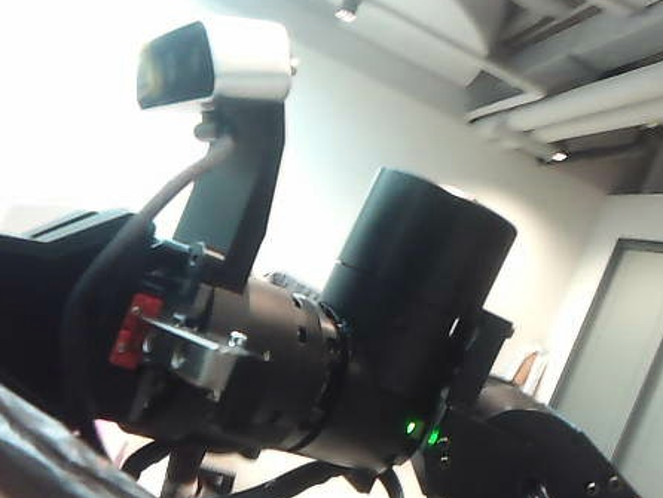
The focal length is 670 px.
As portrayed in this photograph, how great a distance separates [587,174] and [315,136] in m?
2.077

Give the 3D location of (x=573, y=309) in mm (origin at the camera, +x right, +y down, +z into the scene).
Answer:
(1788, 451, 4900)

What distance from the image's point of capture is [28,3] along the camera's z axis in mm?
4336

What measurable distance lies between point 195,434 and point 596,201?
526.9cm

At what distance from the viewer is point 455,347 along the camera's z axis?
24.0cm

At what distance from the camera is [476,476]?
23.7cm

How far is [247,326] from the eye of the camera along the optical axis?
0.203m

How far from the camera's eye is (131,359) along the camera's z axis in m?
0.179

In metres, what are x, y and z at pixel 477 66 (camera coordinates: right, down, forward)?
(0.902, -1.126, 4.154)

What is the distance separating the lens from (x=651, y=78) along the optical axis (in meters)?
3.107

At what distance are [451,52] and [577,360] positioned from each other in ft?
7.569

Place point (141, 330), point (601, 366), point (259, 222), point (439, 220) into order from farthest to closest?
point (601, 366)
point (439, 220)
point (259, 222)
point (141, 330)

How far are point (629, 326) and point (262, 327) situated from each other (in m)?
4.632

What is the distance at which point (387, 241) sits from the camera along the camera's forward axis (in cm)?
24.5

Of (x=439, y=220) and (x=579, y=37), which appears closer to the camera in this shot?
(x=439, y=220)

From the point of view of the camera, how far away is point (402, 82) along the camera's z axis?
189.00 inches

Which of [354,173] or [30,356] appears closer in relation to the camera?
[30,356]

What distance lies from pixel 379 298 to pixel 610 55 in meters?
3.666

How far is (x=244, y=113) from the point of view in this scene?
8.20 inches

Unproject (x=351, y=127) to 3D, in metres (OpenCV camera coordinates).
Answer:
(0.142, -0.854, 4.750)

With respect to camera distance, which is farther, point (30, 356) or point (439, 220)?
point (439, 220)

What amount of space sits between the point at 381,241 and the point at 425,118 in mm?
4724

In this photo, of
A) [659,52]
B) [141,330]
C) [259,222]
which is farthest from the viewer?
[659,52]
